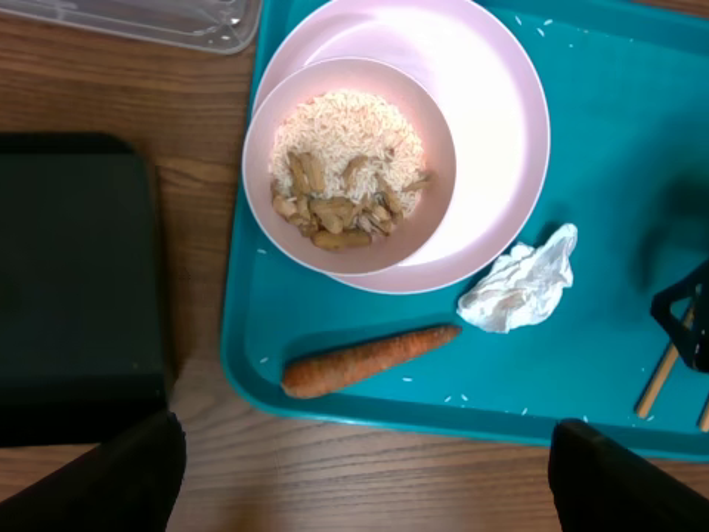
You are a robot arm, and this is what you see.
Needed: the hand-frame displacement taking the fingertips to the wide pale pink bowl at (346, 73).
left by 1.3cm, up by 5.2cm and forward by 22.0cm
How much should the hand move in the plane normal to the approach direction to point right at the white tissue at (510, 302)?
right by 9.4cm and down by 9.0cm
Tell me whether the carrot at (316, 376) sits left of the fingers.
yes
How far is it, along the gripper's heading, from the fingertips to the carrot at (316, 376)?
18.4cm
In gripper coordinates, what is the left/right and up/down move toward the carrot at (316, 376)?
left by 3.5cm and down by 13.3cm
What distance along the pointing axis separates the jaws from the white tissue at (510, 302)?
20.7cm
